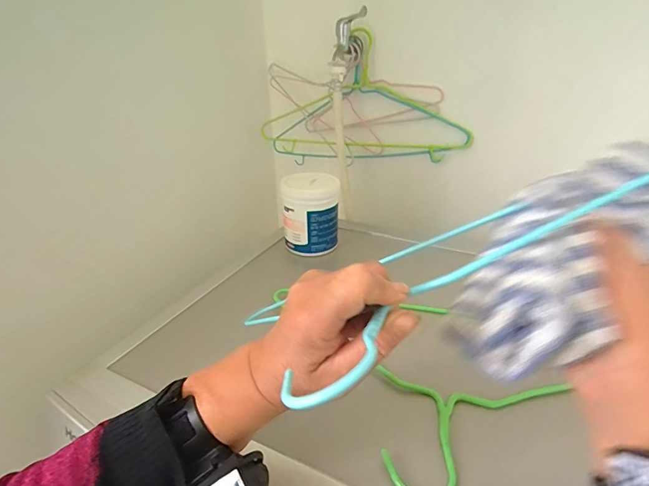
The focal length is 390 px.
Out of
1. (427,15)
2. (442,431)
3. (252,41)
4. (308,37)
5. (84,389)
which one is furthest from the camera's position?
(308,37)

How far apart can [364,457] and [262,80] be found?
98.8 centimetres

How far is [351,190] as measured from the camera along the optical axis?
857mm

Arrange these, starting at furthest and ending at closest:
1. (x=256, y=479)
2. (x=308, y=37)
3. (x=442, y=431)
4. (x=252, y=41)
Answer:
(x=308, y=37)
(x=252, y=41)
(x=442, y=431)
(x=256, y=479)

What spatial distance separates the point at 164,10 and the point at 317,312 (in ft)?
1.361

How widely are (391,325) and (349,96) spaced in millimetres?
707

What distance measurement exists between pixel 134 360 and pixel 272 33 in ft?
2.921

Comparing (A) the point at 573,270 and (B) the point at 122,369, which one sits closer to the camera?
(A) the point at 573,270

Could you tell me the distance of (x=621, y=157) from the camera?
0.255m

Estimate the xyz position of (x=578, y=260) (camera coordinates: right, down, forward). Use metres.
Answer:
(0.146, 0.010, 0.222)

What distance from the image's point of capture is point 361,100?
84.0 cm

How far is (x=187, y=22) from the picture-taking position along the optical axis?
50.8 centimetres

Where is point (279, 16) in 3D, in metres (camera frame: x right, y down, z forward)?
(-0.112, -0.574, 0.988)

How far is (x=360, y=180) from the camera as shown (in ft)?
2.836

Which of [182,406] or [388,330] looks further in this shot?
[182,406]

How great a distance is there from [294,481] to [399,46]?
2.720 feet

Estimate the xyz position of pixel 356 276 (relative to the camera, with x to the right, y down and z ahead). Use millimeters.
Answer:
(18, 18, 213)

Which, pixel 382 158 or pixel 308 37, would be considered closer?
pixel 382 158

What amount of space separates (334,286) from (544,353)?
0.130 metres

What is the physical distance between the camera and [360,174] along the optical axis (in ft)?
2.835

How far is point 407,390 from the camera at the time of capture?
39.0cm

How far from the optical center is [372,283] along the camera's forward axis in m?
0.211

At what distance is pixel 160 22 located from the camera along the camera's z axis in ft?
1.499
